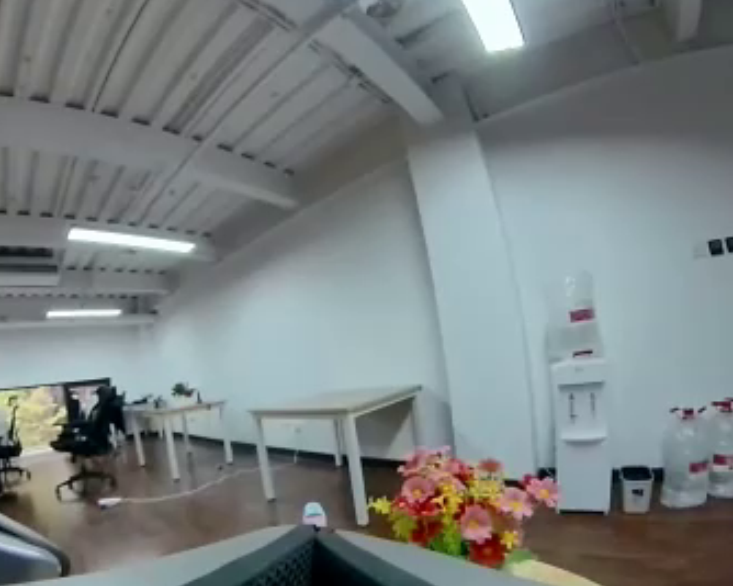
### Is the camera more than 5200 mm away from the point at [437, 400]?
No.

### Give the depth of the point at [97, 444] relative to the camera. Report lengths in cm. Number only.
295.7

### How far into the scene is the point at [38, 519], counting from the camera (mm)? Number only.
1703

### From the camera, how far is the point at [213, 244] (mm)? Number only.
4567

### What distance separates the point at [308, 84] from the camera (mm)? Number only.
2471

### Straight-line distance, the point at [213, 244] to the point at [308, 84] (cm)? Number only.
289.5

